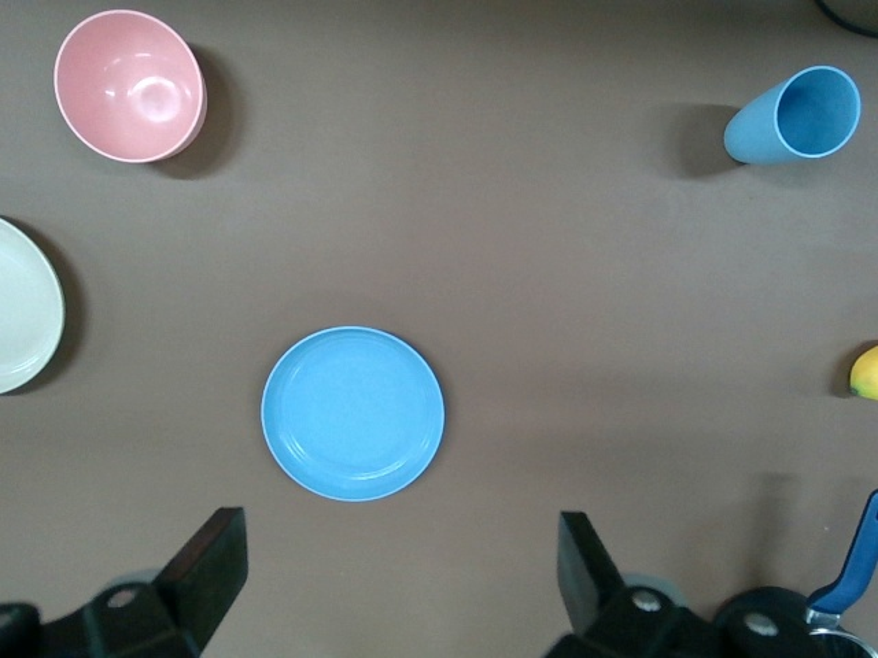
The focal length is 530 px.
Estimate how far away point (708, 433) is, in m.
0.618
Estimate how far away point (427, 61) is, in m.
0.545
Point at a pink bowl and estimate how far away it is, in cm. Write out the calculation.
Location: (129, 82)
Opposite edges: (55, 86), (203, 86)
Size in pixels = 203 - 55 = 148 px
Real size ≈ 13.2 cm
Distance from the camera = focal length × real size / size in pixels = 530 × 13.2 / 148 = 47.3 cm
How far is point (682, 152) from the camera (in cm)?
56.7
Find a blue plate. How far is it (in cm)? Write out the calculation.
Location: (351, 398)
Opposite edges: (262, 413), (443, 413)
Size in pixels = 443 - 262 = 181 px
Real size ≈ 19.9 cm
Distance from the camera = focal length × real size / size in pixels = 530 × 19.9 / 181 = 58.3 cm
